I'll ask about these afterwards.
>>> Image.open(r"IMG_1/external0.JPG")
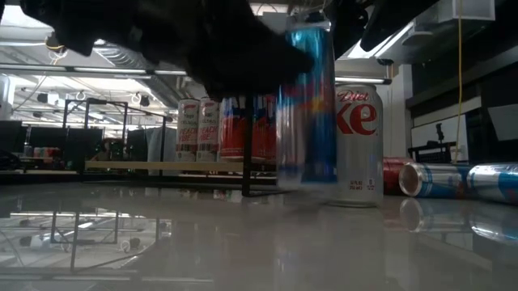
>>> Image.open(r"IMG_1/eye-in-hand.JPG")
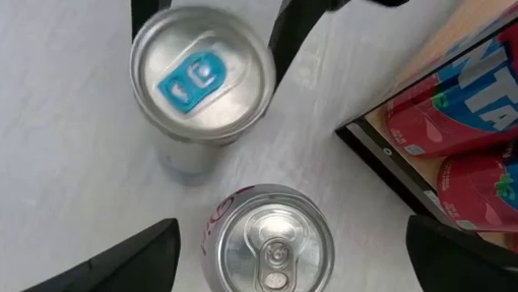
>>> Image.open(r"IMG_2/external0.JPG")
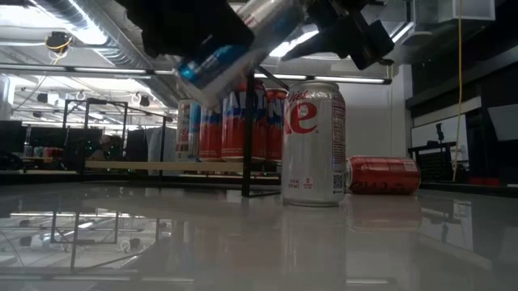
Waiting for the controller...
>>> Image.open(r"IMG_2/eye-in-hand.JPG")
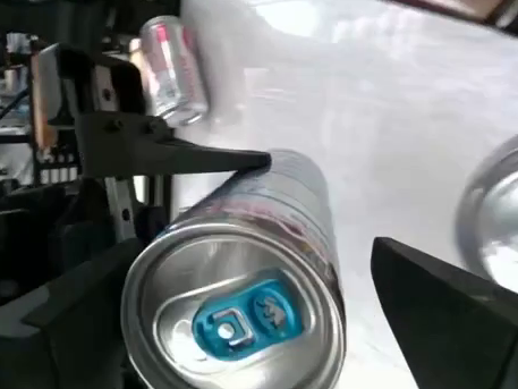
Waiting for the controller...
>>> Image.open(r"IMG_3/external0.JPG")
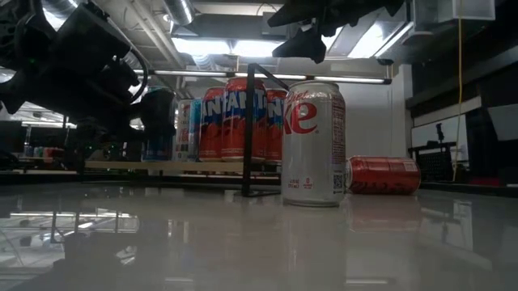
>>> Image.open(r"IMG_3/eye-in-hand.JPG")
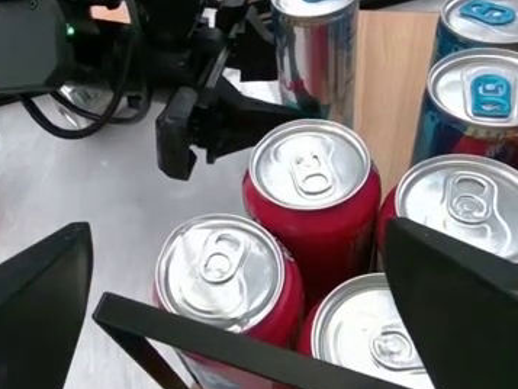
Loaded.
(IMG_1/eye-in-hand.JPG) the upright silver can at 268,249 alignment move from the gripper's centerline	left by 0.7 centimetres / down by 2.2 centimetres
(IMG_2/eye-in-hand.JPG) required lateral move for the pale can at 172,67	left
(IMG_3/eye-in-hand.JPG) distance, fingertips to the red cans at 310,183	10.8 centimetres
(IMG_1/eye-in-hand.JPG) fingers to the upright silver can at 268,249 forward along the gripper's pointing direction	2.9 centimetres
